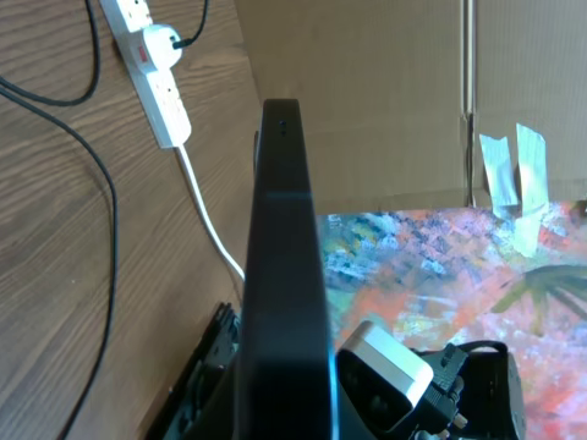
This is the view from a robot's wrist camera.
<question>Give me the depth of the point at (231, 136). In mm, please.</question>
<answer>approximately 764 millimetres</answer>
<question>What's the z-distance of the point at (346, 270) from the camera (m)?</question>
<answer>approximately 1.123 metres</answer>
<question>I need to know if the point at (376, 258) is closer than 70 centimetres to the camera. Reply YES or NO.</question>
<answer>NO</answer>
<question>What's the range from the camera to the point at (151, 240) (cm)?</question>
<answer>approximately 52.2 centimetres</answer>
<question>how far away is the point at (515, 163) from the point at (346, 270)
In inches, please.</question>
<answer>approximately 19.7 inches</answer>
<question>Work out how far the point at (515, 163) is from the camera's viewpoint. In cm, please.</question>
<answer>approximately 83.9 centimetres</answer>
